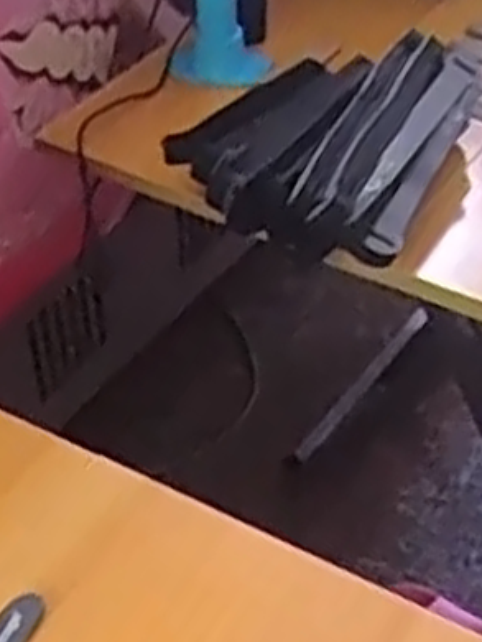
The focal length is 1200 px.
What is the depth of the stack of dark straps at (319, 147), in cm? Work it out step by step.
Edges: (163, 141), (456, 139)
Actual span ≈ 20.0 cm
Span in pixels = √((456 - 163)² + (141 - 139)²) = 293 px
Distance = focal length × actual span / span in pixels = 1200 × 20.0 / 293 = 81.9 cm
